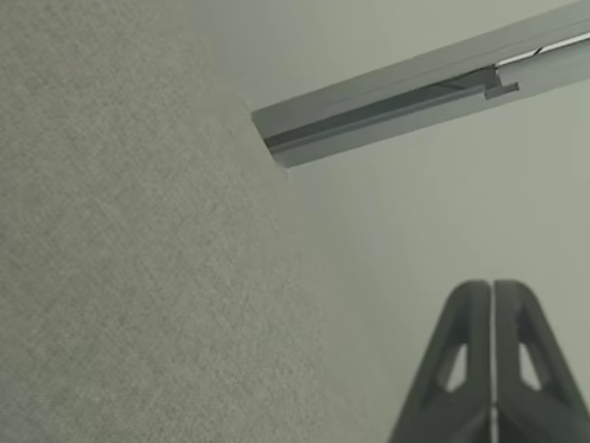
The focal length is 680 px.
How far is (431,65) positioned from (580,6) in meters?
0.154

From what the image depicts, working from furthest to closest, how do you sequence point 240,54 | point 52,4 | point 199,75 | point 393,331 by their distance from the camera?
point 393,331
point 240,54
point 199,75
point 52,4

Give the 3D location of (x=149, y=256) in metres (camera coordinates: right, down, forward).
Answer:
(-0.050, 0.013, 0.276)

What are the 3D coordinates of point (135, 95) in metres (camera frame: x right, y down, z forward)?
(-0.061, -0.051, 0.308)

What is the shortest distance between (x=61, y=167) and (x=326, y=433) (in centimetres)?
18.7

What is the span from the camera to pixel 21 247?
0.225 m

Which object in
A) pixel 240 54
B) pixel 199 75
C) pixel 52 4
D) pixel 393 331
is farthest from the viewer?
pixel 393 331

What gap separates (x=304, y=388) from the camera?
0.355 m

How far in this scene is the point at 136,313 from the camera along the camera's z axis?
25.9 cm

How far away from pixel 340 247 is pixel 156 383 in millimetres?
546

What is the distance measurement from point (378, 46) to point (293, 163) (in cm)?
16.1

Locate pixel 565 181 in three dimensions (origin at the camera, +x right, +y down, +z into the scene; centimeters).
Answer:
(28.3, -4.6, 68.7)

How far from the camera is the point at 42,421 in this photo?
0.691 feet

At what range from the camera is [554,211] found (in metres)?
0.705

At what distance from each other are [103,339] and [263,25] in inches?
19.55

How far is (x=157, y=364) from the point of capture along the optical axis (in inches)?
10.20

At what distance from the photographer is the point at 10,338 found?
0.694 feet

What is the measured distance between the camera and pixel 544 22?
2.018 ft

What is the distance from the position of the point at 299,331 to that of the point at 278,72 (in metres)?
0.387

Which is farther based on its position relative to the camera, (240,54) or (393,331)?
(393,331)

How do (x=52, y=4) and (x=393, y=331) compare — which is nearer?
(x=52, y=4)

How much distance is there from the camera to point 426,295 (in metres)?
0.791
